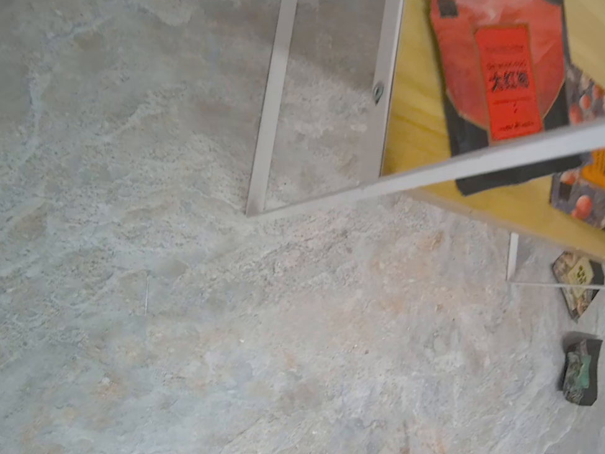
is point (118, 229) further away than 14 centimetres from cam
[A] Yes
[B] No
[A] Yes
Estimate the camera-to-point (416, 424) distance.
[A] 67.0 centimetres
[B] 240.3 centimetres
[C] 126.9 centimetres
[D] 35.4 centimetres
[D] 35.4 centimetres
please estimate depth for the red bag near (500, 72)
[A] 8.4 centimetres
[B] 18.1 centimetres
[B] 18.1 centimetres
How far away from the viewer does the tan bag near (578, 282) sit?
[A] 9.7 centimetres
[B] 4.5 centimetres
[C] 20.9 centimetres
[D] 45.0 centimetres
[D] 45.0 centimetres
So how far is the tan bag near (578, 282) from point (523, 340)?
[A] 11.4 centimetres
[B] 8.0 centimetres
[A] 11.4 centimetres
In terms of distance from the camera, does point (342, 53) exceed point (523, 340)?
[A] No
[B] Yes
[A] No
